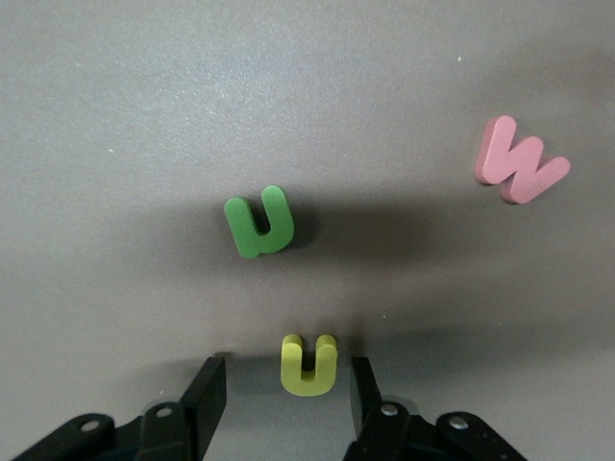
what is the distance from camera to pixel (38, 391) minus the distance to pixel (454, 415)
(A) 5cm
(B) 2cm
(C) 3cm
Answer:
A
